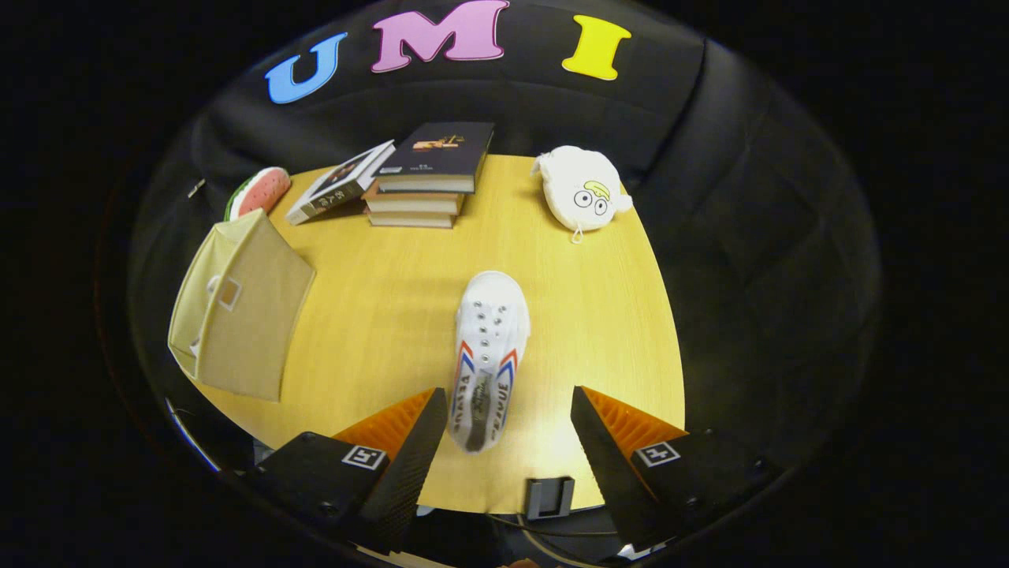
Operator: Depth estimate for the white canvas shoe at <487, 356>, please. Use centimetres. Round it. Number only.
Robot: 27
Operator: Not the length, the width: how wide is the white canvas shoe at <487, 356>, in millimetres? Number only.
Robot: 66
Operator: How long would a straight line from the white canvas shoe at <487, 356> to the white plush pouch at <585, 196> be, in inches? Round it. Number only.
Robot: 13
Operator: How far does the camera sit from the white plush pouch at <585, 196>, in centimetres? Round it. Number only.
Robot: 38
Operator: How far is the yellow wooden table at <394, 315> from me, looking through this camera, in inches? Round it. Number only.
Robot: 13
